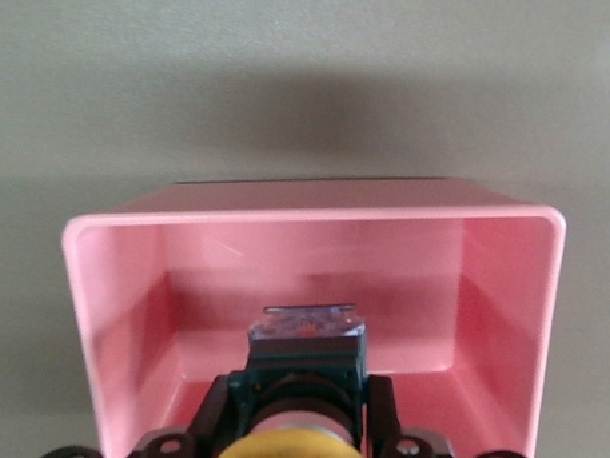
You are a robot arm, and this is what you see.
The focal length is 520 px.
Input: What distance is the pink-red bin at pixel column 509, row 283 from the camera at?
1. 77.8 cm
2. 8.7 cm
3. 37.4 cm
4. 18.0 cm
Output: 4
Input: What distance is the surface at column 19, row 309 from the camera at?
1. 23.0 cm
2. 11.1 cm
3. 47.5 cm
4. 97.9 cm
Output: 1
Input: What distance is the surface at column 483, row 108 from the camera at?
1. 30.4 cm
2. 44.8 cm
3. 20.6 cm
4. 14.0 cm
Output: 3
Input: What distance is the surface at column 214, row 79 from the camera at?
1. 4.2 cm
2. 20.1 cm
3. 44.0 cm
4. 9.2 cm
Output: 2
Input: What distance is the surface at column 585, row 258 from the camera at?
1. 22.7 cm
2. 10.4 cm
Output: 1
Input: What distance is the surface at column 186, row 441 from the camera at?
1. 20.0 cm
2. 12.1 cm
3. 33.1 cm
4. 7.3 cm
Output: 2
